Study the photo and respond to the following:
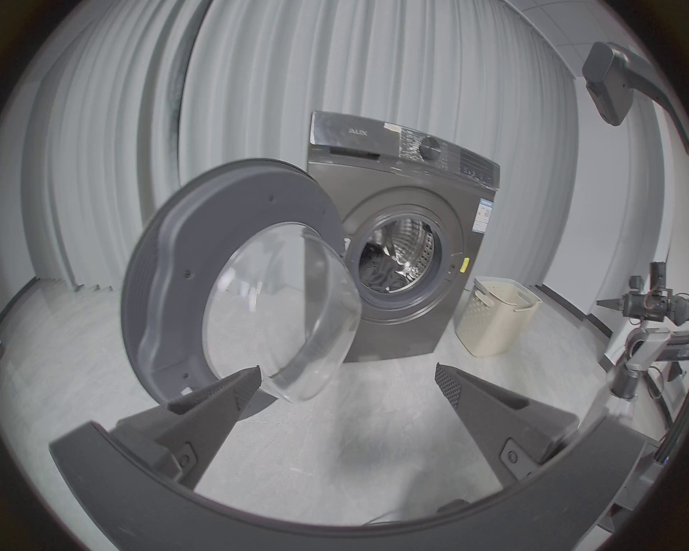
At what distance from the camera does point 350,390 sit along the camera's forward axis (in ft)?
2.082

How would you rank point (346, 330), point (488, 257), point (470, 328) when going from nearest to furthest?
point (346, 330) → point (470, 328) → point (488, 257)

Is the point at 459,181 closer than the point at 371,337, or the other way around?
the point at 459,181

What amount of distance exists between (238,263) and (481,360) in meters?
1.108

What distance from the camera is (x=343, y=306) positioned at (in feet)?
1.097

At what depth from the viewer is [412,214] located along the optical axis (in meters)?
0.477

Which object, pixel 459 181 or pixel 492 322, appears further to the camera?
pixel 492 322

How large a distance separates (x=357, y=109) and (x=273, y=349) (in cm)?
105.9

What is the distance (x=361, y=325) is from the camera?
25.11 inches

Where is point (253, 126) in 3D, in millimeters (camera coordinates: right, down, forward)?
(-433, -713, 689)

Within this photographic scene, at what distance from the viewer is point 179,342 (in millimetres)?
145

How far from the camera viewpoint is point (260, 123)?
675 millimetres

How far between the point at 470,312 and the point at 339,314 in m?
0.851

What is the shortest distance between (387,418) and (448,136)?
4.607 feet

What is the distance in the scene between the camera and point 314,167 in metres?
0.392

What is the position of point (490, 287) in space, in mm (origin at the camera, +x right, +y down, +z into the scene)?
(829, 68, 880)

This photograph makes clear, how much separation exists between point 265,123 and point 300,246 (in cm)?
85.7

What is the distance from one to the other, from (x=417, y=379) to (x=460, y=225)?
2.042ft

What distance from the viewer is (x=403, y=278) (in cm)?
71.7

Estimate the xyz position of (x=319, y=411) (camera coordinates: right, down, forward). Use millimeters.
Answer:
(-82, 467, 544)

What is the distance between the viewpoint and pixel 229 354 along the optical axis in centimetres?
18.6

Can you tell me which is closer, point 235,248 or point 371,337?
point 235,248

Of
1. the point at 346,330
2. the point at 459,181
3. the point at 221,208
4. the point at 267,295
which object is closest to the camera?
the point at 221,208
